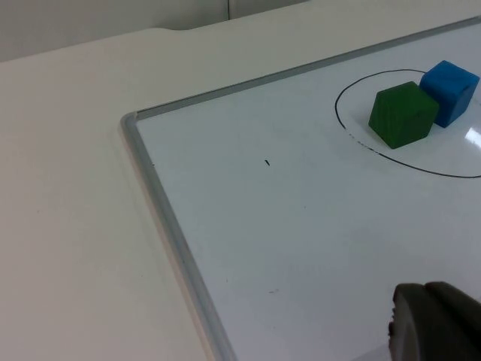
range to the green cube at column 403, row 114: 50.0 cm
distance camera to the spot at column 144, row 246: 45.1 cm
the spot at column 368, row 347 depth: 38.2 cm
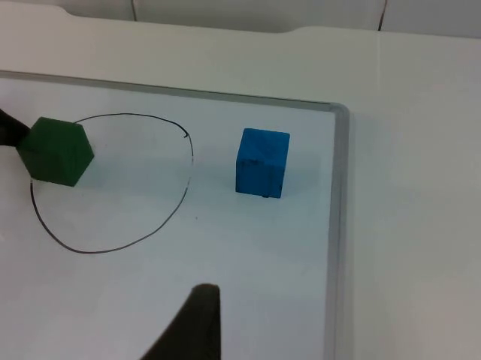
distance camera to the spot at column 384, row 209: 48.7 cm
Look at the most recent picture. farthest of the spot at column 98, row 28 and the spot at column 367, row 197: The spot at column 98, row 28
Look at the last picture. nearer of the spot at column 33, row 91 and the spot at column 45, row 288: The spot at column 45, row 288
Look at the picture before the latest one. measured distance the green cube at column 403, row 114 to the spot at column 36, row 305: 41.0 cm
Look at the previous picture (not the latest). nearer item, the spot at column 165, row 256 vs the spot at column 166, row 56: The spot at column 165, row 256
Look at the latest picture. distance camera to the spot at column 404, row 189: 50.6 cm
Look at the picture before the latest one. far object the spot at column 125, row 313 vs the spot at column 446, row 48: The spot at column 446, row 48
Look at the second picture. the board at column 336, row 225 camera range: 47.0 cm
